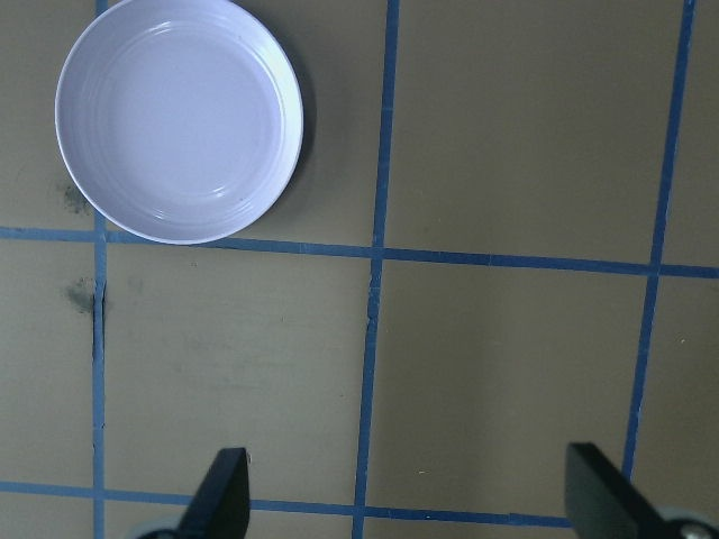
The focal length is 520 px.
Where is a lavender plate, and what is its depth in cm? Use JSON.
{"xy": [180, 118], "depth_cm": 43.6}
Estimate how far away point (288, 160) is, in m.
0.425
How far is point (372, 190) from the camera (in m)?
0.444
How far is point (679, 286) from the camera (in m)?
0.451
